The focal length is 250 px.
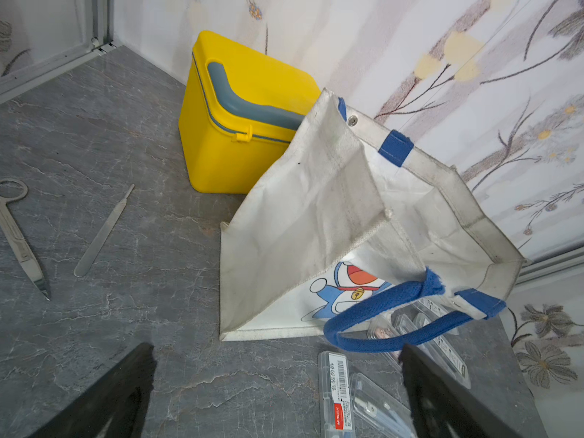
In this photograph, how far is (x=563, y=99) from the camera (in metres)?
0.467

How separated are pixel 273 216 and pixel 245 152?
3.71 inches

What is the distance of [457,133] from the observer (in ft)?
1.722

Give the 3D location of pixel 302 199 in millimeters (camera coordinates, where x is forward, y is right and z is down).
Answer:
(239, 9, -18)

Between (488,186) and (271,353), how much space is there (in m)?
0.612

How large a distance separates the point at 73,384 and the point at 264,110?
0.308 m

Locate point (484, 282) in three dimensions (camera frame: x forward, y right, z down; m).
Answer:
(0.304, 0.225, 0.070)

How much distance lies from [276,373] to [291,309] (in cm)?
7.4

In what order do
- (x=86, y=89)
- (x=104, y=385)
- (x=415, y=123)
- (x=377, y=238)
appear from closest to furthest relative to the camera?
(x=104, y=385), (x=377, y=238), (x=86, y=89), (x=415, y=123)

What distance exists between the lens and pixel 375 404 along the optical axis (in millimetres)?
355

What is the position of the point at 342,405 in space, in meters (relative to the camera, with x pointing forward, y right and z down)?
(0.313, 0.063, 0.218)

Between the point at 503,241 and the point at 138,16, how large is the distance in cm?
65.5

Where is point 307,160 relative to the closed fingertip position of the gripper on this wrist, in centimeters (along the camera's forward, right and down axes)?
(14.8, 2.0, -10.4)

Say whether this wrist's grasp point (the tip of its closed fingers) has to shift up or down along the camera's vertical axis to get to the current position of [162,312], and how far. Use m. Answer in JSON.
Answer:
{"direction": "down", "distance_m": 0.046}

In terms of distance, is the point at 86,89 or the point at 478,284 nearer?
the point at 478,284

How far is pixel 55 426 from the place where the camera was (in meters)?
0.058

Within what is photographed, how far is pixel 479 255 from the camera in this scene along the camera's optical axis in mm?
331

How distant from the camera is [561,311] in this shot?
0.668 metres

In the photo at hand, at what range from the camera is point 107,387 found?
71mm

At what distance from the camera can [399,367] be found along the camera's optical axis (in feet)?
1.323

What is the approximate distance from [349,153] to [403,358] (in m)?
0.142

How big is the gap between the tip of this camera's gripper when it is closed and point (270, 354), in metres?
0.236

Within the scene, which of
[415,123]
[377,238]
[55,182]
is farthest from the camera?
[415,123]

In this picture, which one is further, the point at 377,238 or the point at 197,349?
the point at 197,349

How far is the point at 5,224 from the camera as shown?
0.215 m

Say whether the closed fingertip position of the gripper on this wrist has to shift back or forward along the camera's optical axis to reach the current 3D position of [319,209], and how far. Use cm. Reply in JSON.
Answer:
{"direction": "forward", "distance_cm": 11.3}

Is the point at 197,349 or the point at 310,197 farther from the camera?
the point at 197,349
